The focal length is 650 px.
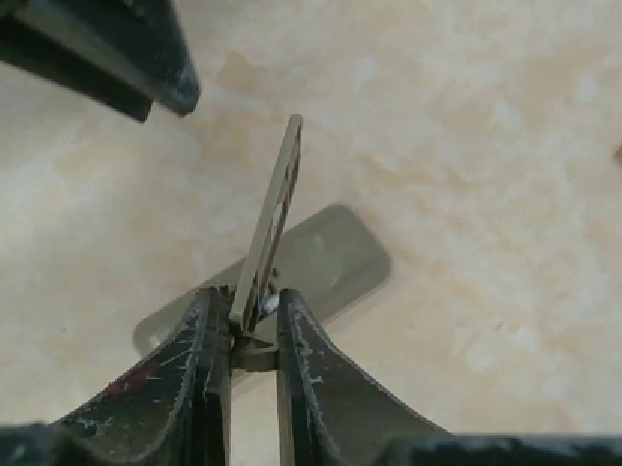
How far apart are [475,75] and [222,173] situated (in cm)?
17.0

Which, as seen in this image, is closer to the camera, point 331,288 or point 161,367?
point 161,367

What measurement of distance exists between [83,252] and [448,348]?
200mm

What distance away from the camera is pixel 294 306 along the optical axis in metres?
0.13

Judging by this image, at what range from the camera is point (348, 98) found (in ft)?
1.30

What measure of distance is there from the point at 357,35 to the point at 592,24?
6.09 inches

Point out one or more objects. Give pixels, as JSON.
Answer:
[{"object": "thin grey strip", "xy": [273, 209]}]

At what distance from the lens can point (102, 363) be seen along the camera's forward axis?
0.32 meters

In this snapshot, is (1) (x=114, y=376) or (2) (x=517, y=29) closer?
(1) (x=114, y=376)

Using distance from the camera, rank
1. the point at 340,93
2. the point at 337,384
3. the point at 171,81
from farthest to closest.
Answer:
the point at 340,93, the point at 171,81, the point at 337,384

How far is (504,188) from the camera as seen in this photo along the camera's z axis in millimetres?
375

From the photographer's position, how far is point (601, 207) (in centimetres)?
37.2

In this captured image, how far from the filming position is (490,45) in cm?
41.8

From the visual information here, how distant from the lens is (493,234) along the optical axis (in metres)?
0.36

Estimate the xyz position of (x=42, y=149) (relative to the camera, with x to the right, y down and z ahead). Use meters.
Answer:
(-0.159, -0.050, 0.373)

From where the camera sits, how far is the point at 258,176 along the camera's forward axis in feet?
1.22

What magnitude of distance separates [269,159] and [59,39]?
0.567ft

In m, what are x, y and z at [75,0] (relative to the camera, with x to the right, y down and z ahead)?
(-0.081, -0.080, 0.215)
